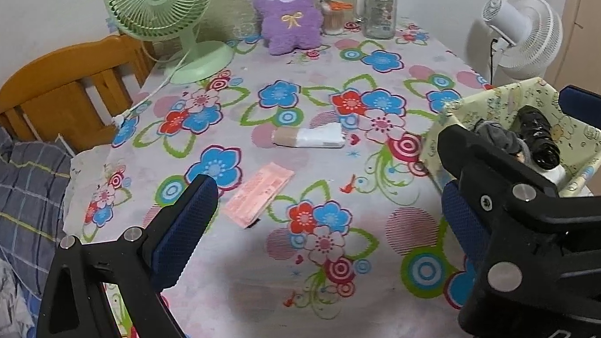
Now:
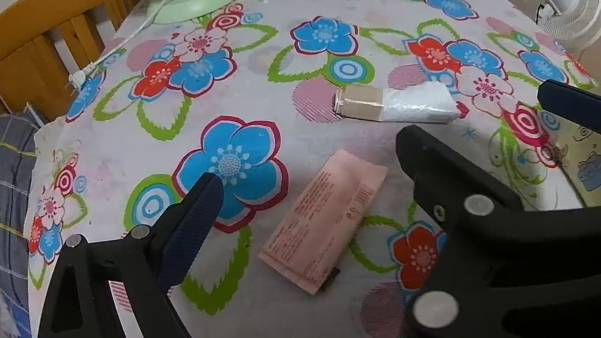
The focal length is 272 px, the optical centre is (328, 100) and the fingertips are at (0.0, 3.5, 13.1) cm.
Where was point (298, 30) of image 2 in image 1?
[262, 91]
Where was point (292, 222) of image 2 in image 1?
[239, 195]
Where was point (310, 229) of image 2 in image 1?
[247, 198]
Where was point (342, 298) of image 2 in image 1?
[259, 233]
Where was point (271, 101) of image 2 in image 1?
[240, 136]
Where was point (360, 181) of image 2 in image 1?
[276, 176]
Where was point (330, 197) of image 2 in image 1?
[259, 183]
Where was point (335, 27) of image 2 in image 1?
[286, 88]
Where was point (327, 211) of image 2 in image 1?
[256, 189]
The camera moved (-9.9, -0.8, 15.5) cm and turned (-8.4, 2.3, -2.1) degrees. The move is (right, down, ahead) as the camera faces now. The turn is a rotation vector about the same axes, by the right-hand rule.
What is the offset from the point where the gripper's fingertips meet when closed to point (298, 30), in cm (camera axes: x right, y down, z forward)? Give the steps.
Match in image 1: (262, 91)
Lens distortion: small
Corrected for the turn = (262, 91) rotated by (8.4, -2.3, 2.1) degrees = (250, 48)
Parallax in x = 250 − 298 = -48 px
Pixels from centre = 250 − 328 = -78 px
Depth = (focal length × move right − pixels from centre × move ahead) ÷ parallax = (272 × (-9.9) − (-78) × 15.5) ÷ (-48) = (-2692.8 − (-1209)) ÷ (-48) = -1483.8 ÷ (-48) = 30.9 cm
Right of the camera ≈ -3.5 cm
Down from the camera ≈ -8.1 cm
From the fingertips = (right, down, depth) − fingertips = (-3.5, -8.1, 30.9) − (0.0, 3.5, 13.1) = (-3.5, -11.6, 17.8) cm
Between the fingers? no
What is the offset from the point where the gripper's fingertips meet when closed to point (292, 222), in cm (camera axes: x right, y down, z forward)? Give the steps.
Match in image 1: (239, 195)
Lens distortion: small
Corrected for the turn = (239, 195) rotated by (8.4, -2.3, 2.1) degrees = (228, 150)
Parallax in y = 150 − 222 = -72 px
Pixels from centre = 150 − 100 = 50 px
Depth = (focal length × move down − pixels from centre × move ahead) ÷ parallax = (272 × (-0.8) − 50 × 15.5) ÷ (-72) = (-217.6 − 775) ÷ (-72) = -992.6 ÷ (-72) = 13.8 cm
Right of the camera ≈ -2.0 cm
Down from the camera ≈ 6.8 cm
From the fingertips = (right, down, depth) − fingertips = (-2.0, 6.8, 13.8) − (0.0, 3.5, 13.1) = (-2.0, 3.3, 0.7) cm
Between the fingers? no
